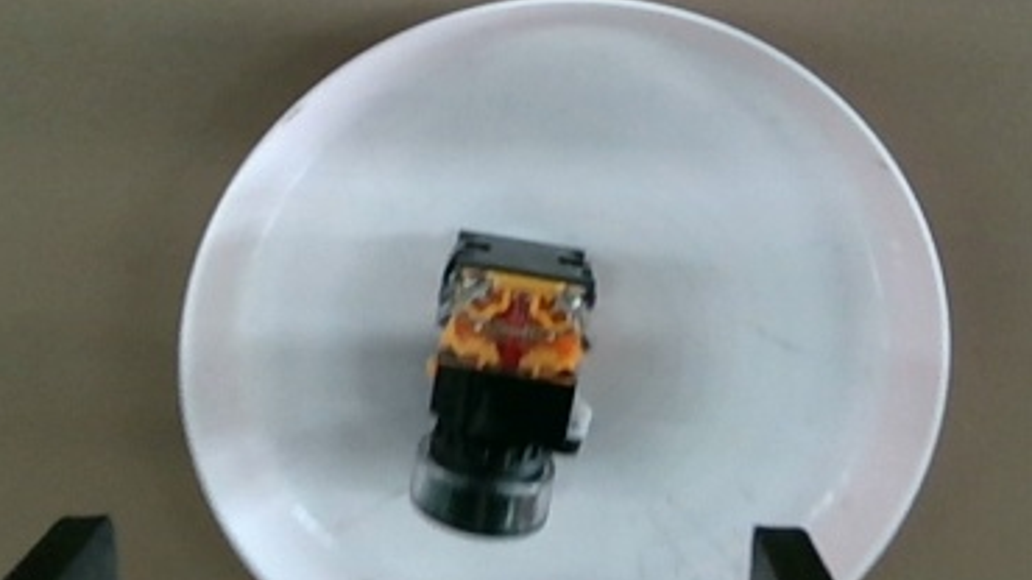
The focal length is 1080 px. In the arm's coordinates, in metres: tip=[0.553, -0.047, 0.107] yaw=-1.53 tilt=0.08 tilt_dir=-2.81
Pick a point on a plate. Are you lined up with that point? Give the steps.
Plate: pixel (787, 210)
Going straight down, the gripper lands at: (454, 352)
Gap right in the image ≈ 0.081 m
Gap up in the image ≈ 0.026 m
Image right, in the arm's axes = (cos(yaw), sin(yaw)) = (cos(-1.53), sin(-1.53)) = (0.041, -0.999)
Image up, in the arm's axes = (-sin(yaw), cos(yaw)) = (0.999, 0.041)
Move = gap right × image right + gap up × image up = 0.081 × (0.041, -0.999) + 0.026 × (0.999, 0.041) = (0.029, -0.080) m
Target = tip + move = (0.553, -0.047) + (0.029, -0.080) = (0.582, -0.127) m
Length of the move = √(0.029² + (-0.080)²) = 0.085 m
Lined up (within 0.02 m)? 0.085 ≥ 0.02, so no
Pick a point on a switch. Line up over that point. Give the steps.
Switch: pixel (509, 388)
Going straight down, the gripper lands at: (454, 352)
Gap right in the image ≈ 0.012 m
Gap up in the image ≈ -0.008 m
Image right, in the arm's axes = (cos(yaw), sin(yaw)) = (cos(-1.53), sin(-1.53)) = (0.041, -0.999)
Image up, in the arm's axes = (-sin(yaw), cos(yaw)) = (0.999, 0.041)
Move = gap right × image right + gap up × image up = 0.012 × (0.041, -0.999) + (-0.008) × (0.999, 0.041) = (-0.008, -0.012) m
Target = tip + move = (0.553, -0.047) + (-0.008, -0.012) = (0.545, -0.059) m
Length of the move = √((-0.008)² + (-0.012)²) = 0.014 m
Lined up before the move (within 0.02 m)? 0.014 < 0.02, so yes
